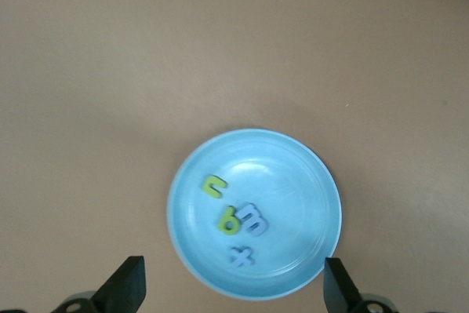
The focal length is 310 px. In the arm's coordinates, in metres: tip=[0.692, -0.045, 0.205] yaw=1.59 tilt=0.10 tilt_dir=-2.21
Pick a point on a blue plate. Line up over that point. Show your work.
Blue plate: pixel (255, 209)
Where the gripper would land: (258, 205)
Offset right in the image ≈ -0.003 m
Offset up in the image ≈ -0.003 m
Image right, in the arm's axes = (cos(yaw), sin(yaw)) = (cos(1.59), sin(1.59)) = (-0.019, 1.000)
Image up, in the arm's axes = (-sin(yaw), cos(yaw)) = (-1.000, -0.019)
Move = offset right × image right + offset up × image up = -0.003 × (-0.019, 1.000) + (-0.003) × (-1.000, -0.019) = (0.003, -0.003) m
Goal = tip + move = (0.692, -0.045) + (0.003, -0.003) = (0.695, -0.048) m
Distance to move = √(0.003² + (-0.003)²) = 0.004 m
Lined up to begin with (within 0.02 m)? 0.004 < 0.02, so yes
